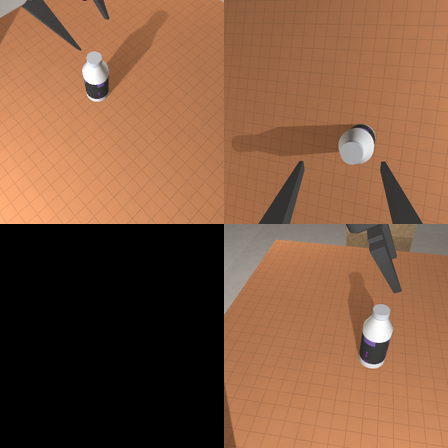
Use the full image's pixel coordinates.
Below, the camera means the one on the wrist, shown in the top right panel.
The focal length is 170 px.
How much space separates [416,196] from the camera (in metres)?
0.327

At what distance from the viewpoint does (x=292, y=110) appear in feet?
1.292

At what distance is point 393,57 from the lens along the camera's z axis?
0.336m

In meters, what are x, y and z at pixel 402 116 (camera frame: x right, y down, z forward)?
(0.135, 0.009, 0.332)

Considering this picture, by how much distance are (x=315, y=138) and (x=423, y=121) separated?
22.8 centimetres

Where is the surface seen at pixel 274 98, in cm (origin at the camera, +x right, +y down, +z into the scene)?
(-14.6, -3.1, 40.5)

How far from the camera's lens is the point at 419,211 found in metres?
0.326

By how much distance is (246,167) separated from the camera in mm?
426

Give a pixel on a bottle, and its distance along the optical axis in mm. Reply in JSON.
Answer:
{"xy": [354, 147], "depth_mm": 218}

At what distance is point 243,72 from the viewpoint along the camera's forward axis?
0.426m

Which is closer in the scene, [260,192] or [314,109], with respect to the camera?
[314,109]

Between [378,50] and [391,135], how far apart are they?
178 mm

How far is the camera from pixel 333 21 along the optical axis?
0.367m

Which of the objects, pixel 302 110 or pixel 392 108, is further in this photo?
pixel 302 110

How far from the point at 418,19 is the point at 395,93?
0.497 ft

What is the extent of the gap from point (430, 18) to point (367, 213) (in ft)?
1.359

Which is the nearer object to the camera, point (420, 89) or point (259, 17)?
point (420, 89)

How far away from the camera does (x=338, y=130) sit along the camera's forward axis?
366 mm
